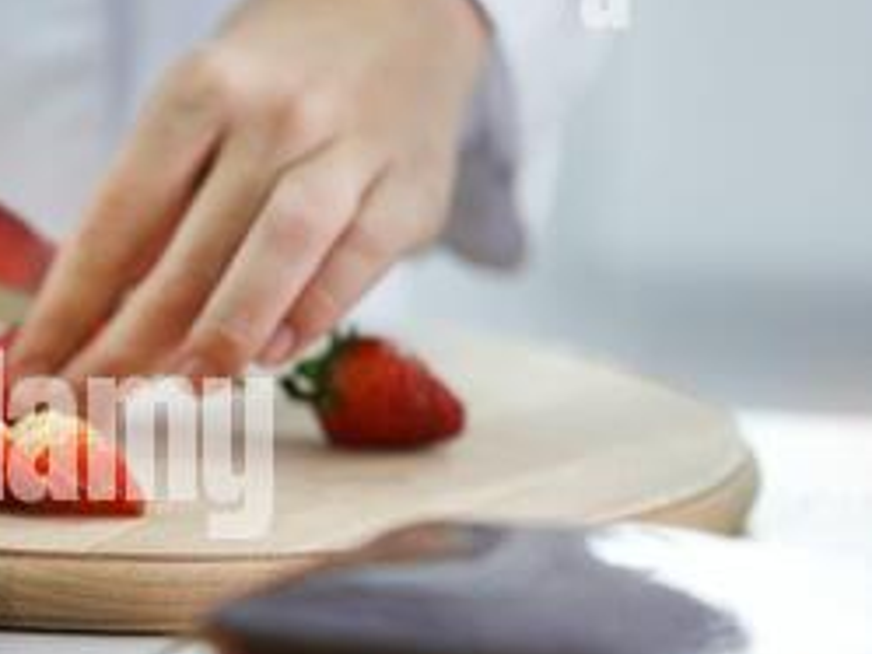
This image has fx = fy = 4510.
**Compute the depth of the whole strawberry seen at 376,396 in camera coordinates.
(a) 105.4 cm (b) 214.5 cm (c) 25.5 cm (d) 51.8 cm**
(a)

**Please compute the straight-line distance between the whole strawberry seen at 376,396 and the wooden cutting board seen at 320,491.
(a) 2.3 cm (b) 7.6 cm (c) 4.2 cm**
(c)

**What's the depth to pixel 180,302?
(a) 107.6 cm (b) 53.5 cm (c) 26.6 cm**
(a)

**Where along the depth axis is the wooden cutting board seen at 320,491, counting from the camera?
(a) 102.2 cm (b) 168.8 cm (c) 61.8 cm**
(a)

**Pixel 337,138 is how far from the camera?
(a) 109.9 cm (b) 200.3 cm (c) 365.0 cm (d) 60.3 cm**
(a)

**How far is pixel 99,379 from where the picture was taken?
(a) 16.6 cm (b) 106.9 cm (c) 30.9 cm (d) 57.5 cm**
(b)

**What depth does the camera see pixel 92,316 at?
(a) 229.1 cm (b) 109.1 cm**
(b)

